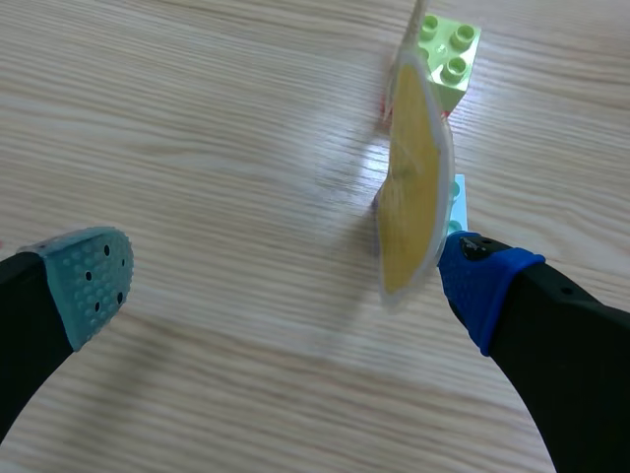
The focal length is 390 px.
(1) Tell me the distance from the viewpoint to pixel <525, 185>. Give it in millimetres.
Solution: ~202mm
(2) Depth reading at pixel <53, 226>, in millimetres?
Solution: ~196mm
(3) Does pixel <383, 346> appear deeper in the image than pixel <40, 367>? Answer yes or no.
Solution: yes
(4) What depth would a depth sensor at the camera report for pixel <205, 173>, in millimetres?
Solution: ~201mm
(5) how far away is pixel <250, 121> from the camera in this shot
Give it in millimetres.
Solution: ~205mm
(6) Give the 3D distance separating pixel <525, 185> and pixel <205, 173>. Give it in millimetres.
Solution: ~168mm
